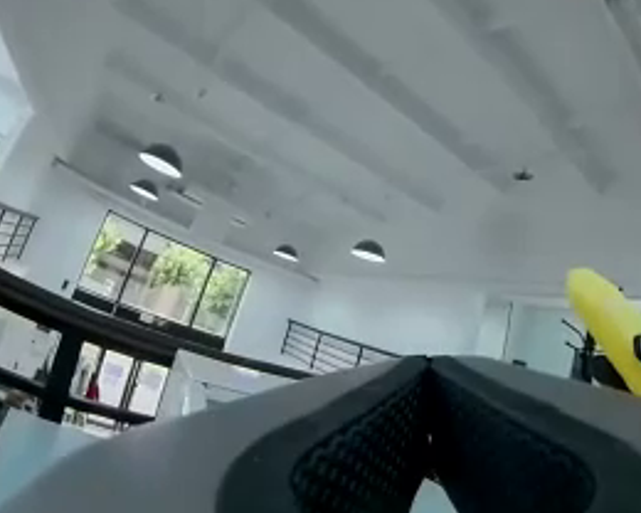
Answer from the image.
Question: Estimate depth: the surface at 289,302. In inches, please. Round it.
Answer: 306

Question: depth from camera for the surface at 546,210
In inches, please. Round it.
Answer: 176

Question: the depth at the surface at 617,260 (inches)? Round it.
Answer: 139

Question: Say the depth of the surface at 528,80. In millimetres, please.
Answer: 2715

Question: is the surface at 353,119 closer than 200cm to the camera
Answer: No

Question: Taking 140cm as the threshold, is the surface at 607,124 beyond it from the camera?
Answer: Yes

